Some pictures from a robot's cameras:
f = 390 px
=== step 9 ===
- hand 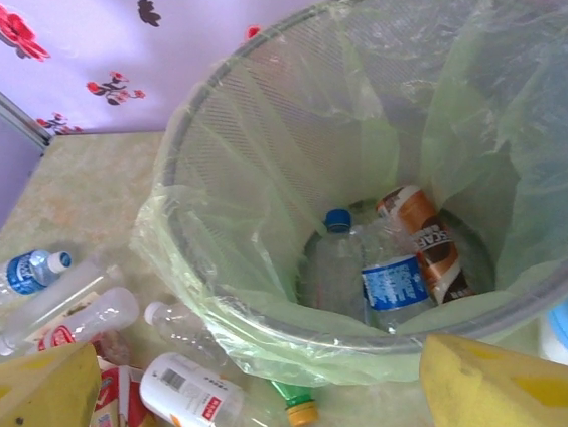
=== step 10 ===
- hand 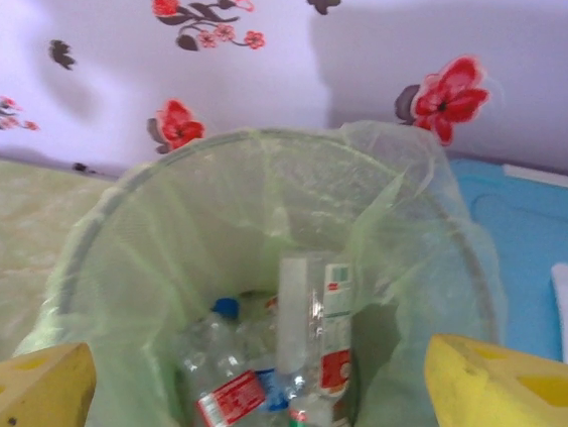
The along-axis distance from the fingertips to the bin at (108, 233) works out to 6.7in.
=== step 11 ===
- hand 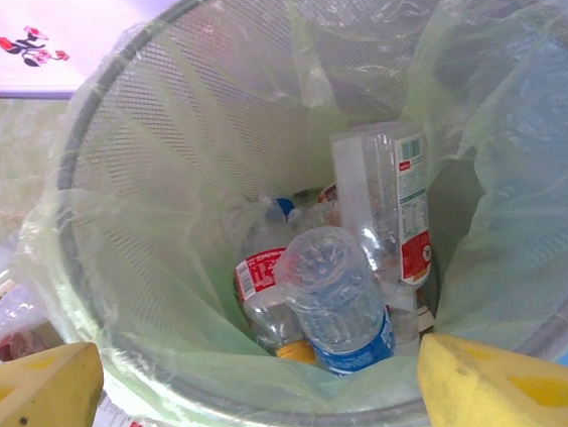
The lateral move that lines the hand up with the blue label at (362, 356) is 3.0in right.
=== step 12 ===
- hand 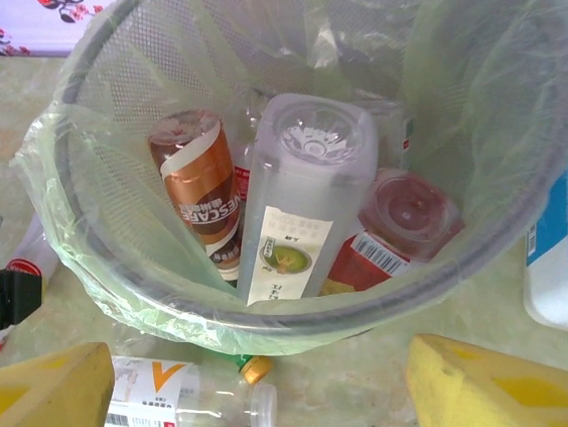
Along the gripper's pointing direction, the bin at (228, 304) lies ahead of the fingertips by 2.5in.
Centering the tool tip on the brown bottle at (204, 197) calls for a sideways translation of 1.5in left.
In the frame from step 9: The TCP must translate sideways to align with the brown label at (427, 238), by 7.2in right.
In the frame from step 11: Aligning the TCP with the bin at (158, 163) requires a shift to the left.
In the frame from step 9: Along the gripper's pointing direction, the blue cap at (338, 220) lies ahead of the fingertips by 14.1in.
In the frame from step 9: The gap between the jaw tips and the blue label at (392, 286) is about 12.5in.
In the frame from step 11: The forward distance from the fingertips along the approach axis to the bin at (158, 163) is 7.4in.
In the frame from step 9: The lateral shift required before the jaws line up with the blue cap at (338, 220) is 4.1in right.
